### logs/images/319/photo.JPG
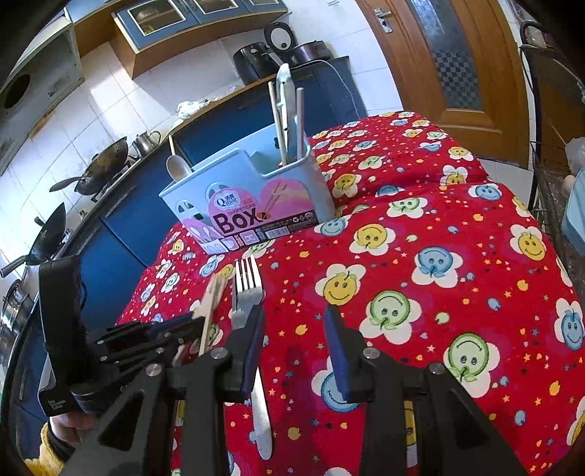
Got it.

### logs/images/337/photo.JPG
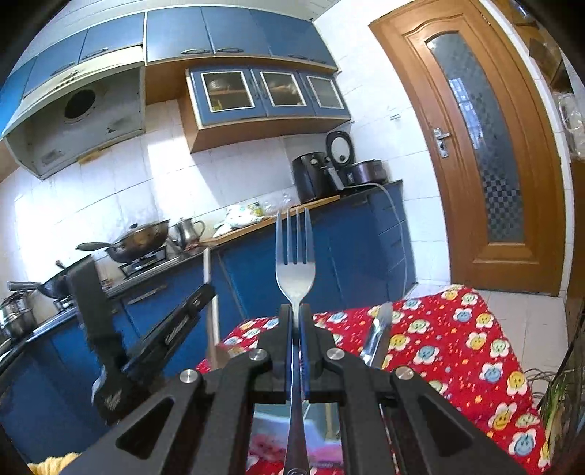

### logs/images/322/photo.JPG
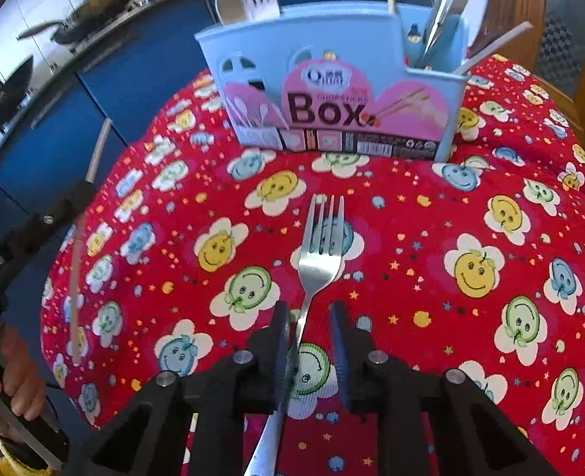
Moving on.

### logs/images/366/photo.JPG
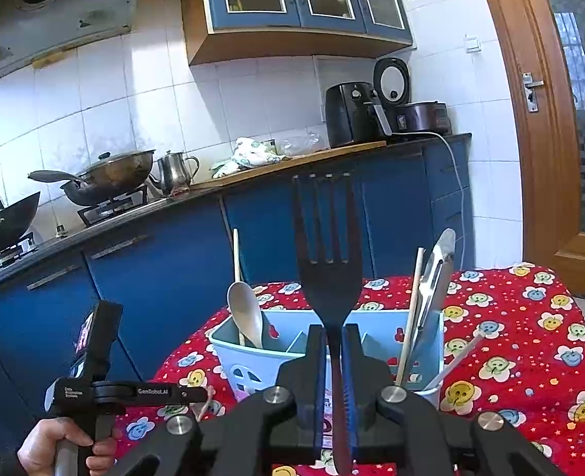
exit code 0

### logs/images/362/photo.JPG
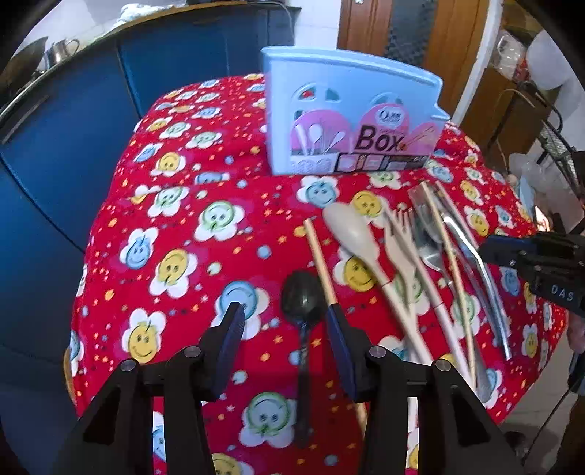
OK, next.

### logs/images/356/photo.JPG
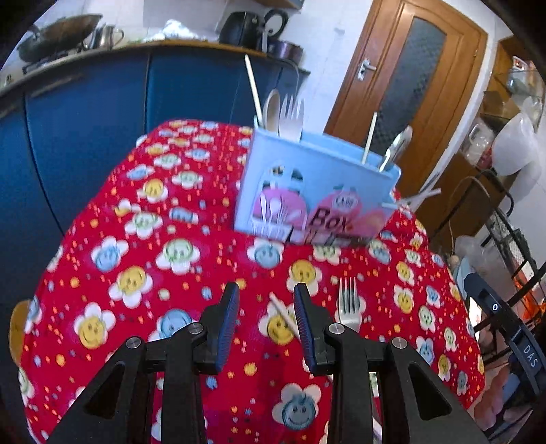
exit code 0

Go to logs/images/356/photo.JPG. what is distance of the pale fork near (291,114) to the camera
19.3 centimeters

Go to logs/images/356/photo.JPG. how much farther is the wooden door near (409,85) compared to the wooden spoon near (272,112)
71.6 centimeters

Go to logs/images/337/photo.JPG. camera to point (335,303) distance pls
103.9 centimeters

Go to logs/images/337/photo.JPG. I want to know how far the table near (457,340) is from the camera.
25.6 centimeters

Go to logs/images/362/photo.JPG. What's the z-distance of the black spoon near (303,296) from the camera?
13.7 centimeters

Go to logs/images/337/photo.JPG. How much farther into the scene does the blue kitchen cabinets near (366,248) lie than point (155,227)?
40.8 centimeters

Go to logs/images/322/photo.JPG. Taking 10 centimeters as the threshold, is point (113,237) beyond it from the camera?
Yep

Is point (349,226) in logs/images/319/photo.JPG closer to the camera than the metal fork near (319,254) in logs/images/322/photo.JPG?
Nope

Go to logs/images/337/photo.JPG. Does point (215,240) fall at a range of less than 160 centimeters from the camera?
Yep

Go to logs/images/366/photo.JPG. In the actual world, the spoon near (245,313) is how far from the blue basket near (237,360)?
5.4 centimeters

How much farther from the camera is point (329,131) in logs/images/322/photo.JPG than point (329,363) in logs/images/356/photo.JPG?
11.2 centimeters

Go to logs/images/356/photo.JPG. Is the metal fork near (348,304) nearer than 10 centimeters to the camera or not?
Nope

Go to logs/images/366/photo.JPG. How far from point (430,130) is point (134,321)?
137.6 centimeters

